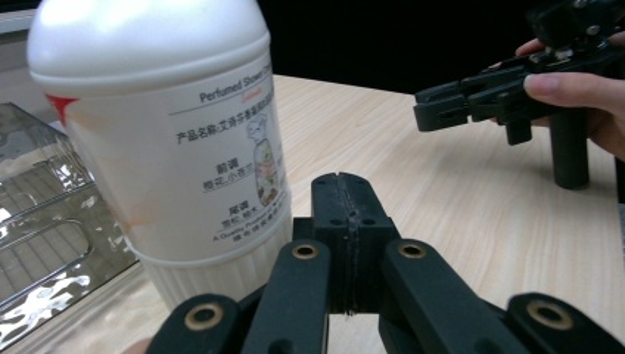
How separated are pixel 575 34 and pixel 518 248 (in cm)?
16.5

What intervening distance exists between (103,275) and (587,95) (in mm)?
389

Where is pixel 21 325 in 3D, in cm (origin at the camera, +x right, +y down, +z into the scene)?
(-20.0, 10.2, 21.9)

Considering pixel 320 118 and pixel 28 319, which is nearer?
pixel 28 319

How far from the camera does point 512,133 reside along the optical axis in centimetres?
26.1

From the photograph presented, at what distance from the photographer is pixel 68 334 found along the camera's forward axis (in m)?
0.229

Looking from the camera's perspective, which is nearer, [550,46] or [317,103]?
[550,46]

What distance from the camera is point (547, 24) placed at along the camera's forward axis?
0.783ft

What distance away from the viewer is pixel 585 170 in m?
0.281

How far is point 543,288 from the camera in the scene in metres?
0.222

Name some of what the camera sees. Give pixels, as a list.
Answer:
- bottle (162, 139)

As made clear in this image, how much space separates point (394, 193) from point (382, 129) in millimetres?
133

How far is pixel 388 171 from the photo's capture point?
347mm

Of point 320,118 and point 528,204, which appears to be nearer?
point 528,204

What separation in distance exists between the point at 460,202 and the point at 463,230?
0.037 m

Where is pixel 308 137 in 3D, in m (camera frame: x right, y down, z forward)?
(-0.005, -0.052, 0.420)

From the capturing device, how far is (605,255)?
238mm

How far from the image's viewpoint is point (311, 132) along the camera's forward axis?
16.98 inches
